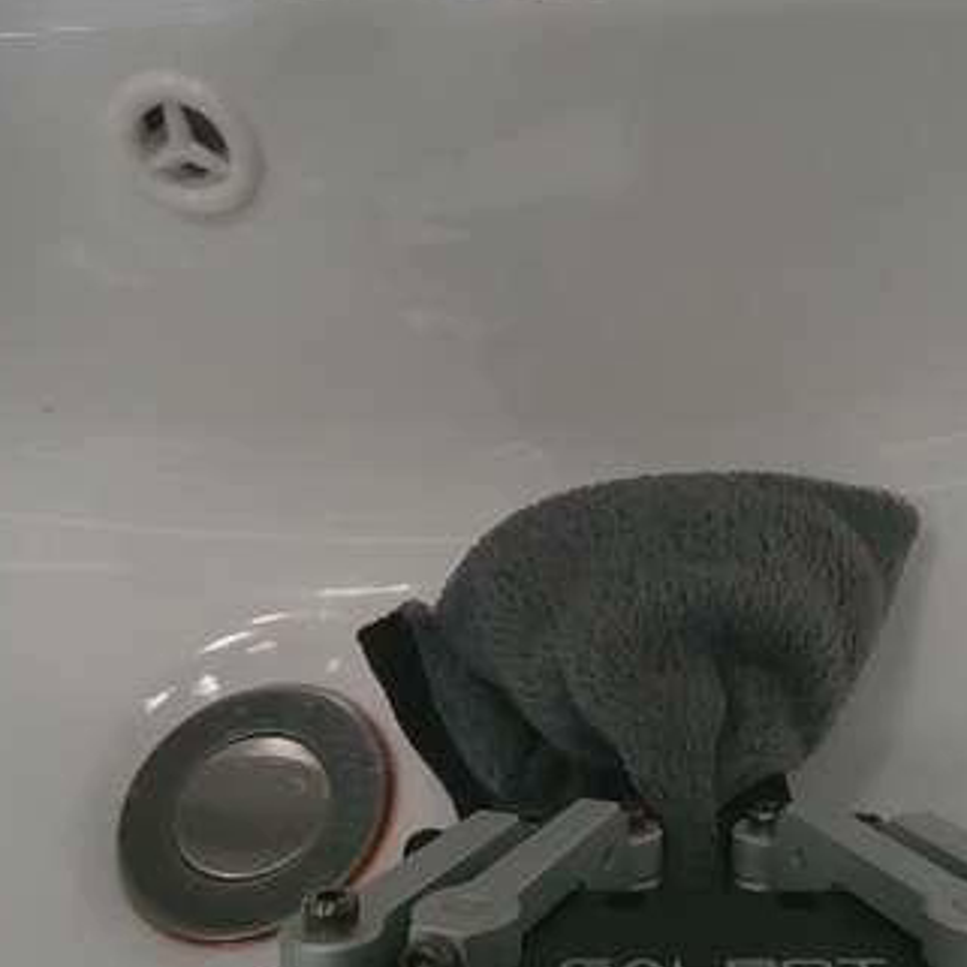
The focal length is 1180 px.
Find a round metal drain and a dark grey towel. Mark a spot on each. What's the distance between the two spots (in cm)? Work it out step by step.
Round metal drain: at (260, 802), depth: about 25.4 cm
Dark grey towel: at (655, 637), depth: about 17.2 cm
Gap in the image plane: about 9.4 cm
Depth gap = 25.4 - 17.2 = 8.2 cm
Straight-line distance = sqrt(gap in the image plane^2 + depth gap^2) = sqrt(9.4^2 + 8.2^2) = 12.5 cm
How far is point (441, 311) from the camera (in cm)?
23.7
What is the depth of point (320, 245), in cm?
23.3
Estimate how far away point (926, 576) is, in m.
0.23
